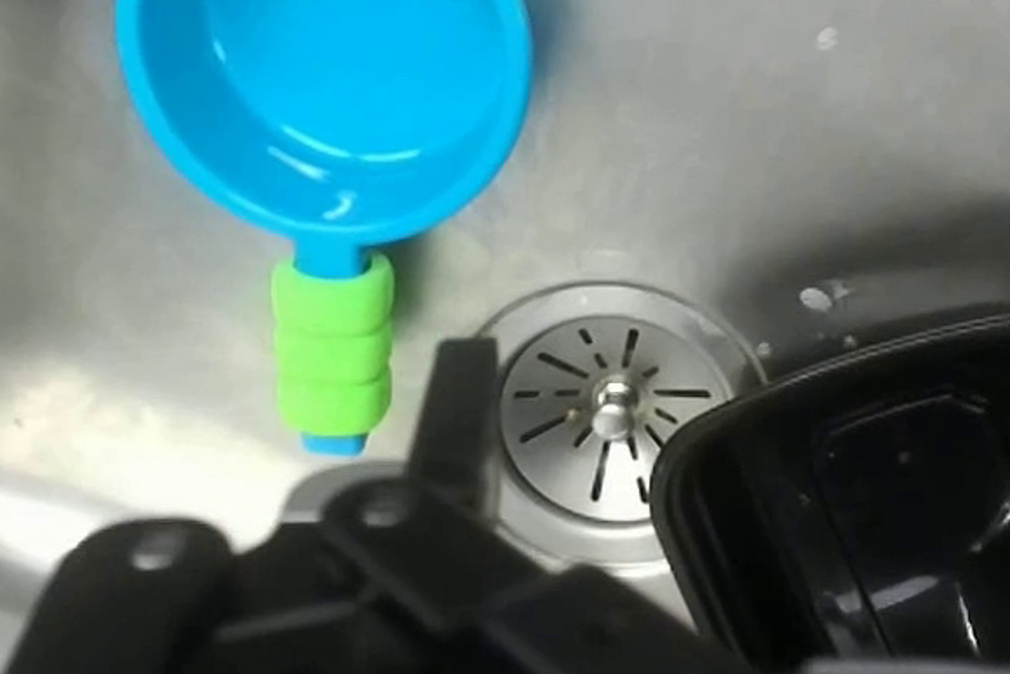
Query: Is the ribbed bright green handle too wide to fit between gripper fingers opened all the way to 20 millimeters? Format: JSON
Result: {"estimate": true}
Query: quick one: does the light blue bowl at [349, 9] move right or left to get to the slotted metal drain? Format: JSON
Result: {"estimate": "right"}
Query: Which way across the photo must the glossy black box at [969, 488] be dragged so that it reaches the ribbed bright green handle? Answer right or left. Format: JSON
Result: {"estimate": "left"}
